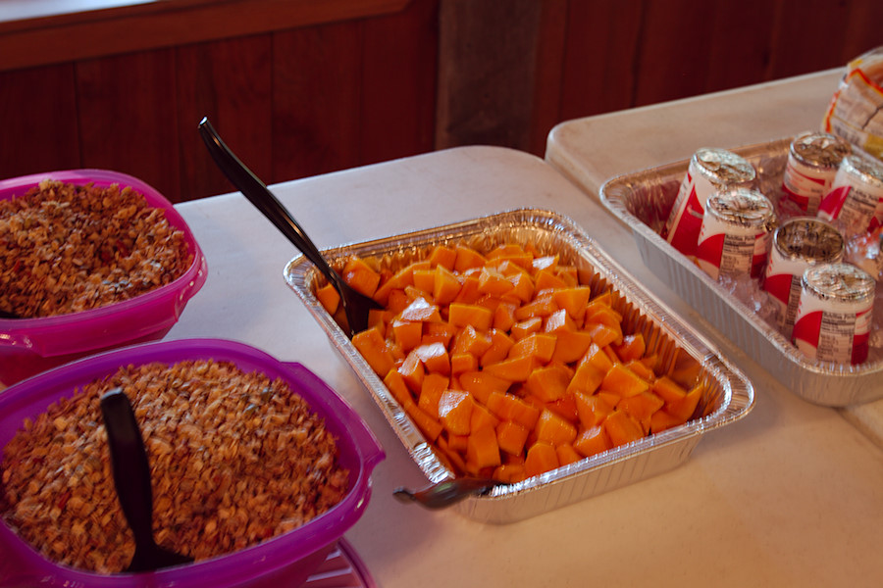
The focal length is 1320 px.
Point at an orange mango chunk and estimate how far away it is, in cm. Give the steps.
Location: (512, 409)
Endpoints: (488, 398), (536, 419)
Size in the image = √((536 − 488)² + (419 − 398)²) = 52 px
Real size ≈ 4.3 cm
Depth = focal length × real size ÷ size in the image = 1320 × 4.3 ÷ 52 = 109.2 cm
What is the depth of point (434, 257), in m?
1.236
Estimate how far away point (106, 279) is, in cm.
112.9
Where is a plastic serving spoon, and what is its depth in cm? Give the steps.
Location: (285, 223)
Endpoints: (199, 123), (366, 327)
Size in the image = √((366 − 199)² + (327 − 123)²) = 264 px
Real size ≈ 23.2 cm
Depth = focal length × real size ÷ size in the image = 1320 × 23.2 ÷ 264 = 116.0 cm
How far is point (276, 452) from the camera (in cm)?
99.4
